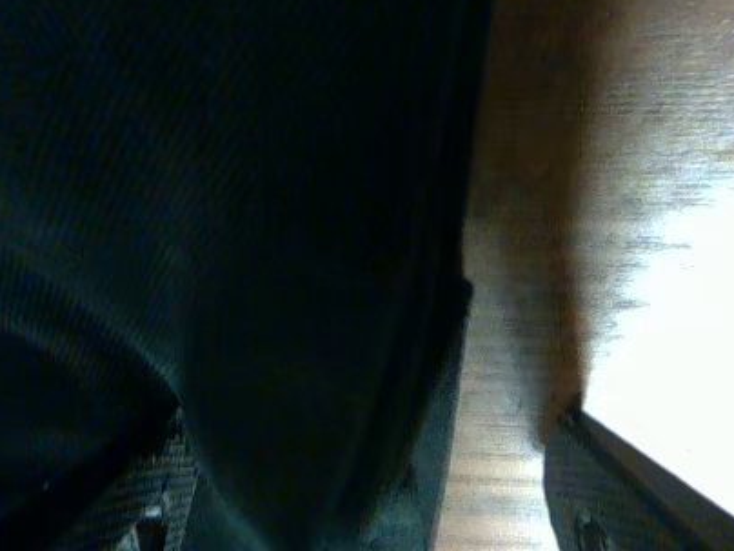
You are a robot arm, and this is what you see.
<question>What left/right and up/down correction puts the dark cloth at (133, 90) dead ahead of the jaws?
[A] 2.9 cm left; 5.5 cm up
[B] 2.9 cm right; 5.5 cm down
[C] 2.9 cm left; 5.5 cm down
[D] 2.9 cm right; 5.5 cm up</question>
<answer>A</answer>
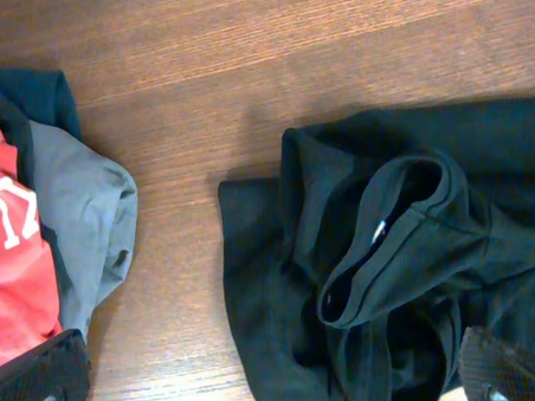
<question>What left/right and up/down correction puts the dark cloth at (37, 91) dead ahead of the jaws?
[A] 18.7 cm right; 2.6 cm up
[B] 18.7 cm left; 2.6 cm down
[C] 18.7 cm left; 2.6 cm up
[D] 18.7 cm right; 2.6 cm down</question>
<answer>C</answer>
